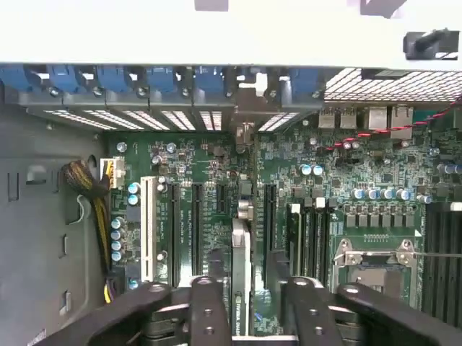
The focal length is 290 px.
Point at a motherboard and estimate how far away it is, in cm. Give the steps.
Location: (337, 198)
Edge pixels: (111, 240), (425, 214)
Size in pixels = sqrt((425 - 111)^2 + (240 - 214)^2) = 315 px
Actual size: about 27.5 cm
Distance from the camera = focal length * actual size / size in pixels = 290 * 27.5 / 315 = 25.3 cm
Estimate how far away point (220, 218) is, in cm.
24.5
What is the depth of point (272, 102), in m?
0.135
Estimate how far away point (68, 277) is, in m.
0.192
